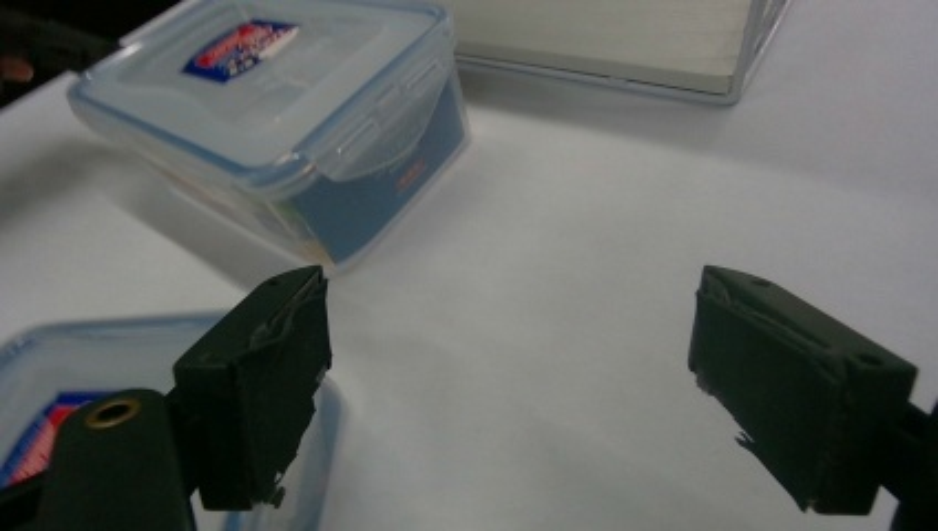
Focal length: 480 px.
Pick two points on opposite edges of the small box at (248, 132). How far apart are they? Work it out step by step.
Physical size ≈ 17.8 cm
Edge pixels: (102, 132), (465, 132)
Size in pixels = 465 - 102 = 363 px
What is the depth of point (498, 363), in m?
0.179
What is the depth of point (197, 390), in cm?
6.4
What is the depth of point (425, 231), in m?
0.229
